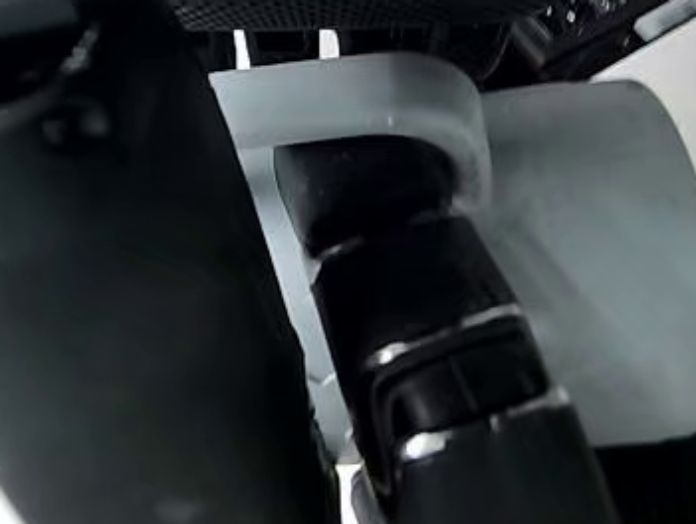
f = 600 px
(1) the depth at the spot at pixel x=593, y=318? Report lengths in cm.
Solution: The camera is 9.6 cm from the spot at pixel x=593, y=318.
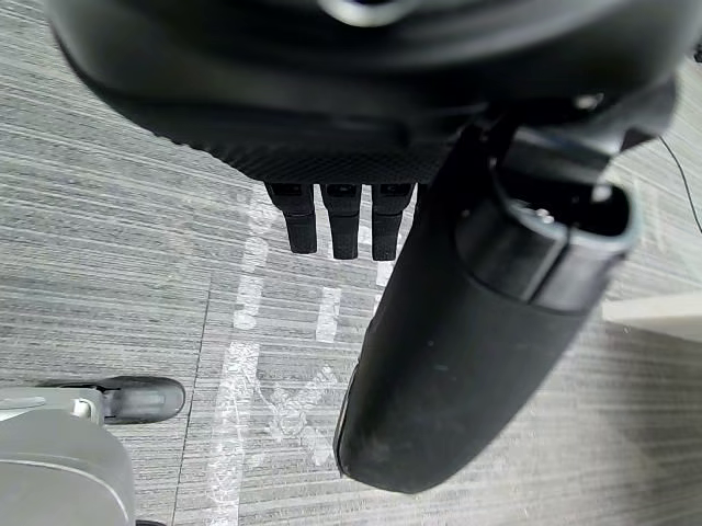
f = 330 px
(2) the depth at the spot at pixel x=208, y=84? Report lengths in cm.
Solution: The camera is 4.4 cm from the spot at pixel x=208, y=84.
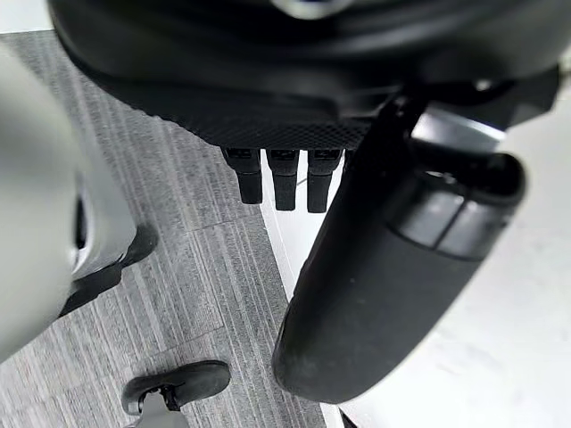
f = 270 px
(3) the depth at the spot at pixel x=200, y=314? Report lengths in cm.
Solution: The camera is 56.4 cm from the spot at pixel x=200, y=314.
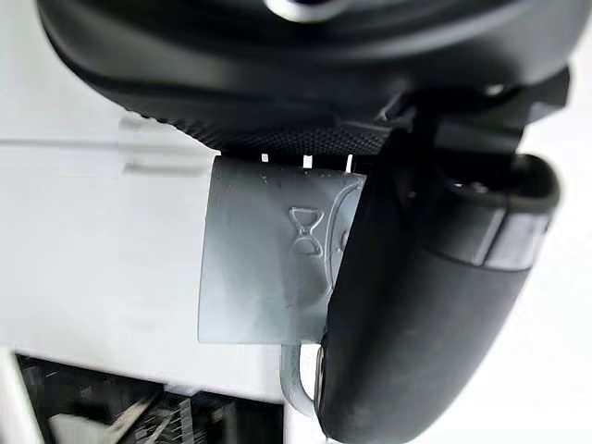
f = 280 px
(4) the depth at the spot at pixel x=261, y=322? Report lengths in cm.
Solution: The camera is 8.9 cm from the spot at pixel x=261, y=322.
